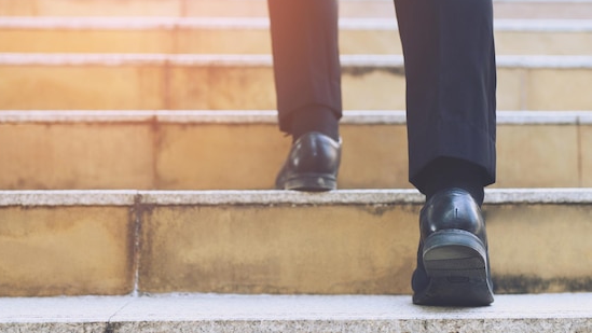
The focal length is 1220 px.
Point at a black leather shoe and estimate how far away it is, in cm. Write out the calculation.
Pixel: (452, 253)
Endpoints: (451, 189), (453, 305)
Span in the image = √((453 − 451)² + (305 − 189)²) = 116 px
Real span ≈ 14.5 cm
Depth = focal length × real span ÷ span in the image = 1220 × 14.5 ÷ 116 = 152.5 cm
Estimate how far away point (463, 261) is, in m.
1.503
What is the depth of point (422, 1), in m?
1.576
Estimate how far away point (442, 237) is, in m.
1.503
